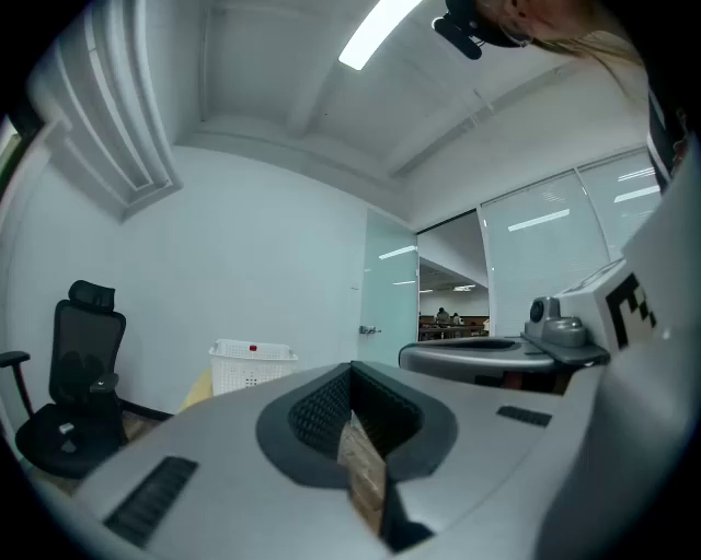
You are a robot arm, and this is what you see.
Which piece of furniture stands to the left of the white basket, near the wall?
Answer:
A black office chair
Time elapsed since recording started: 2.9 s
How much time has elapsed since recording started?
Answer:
2.9 seconds
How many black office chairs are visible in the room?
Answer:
There is one black office chair.
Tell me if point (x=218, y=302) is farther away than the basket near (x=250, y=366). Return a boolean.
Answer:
True
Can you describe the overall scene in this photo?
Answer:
This is a wide fisheye view of an indoor room with white walls and bright ceiling lights, with grey gripper hardware filling the foreground. A black office chair and a white basket are on the left, and an open glass door leads to another area where people can be seen. Part of a person's head is visible at the top right.
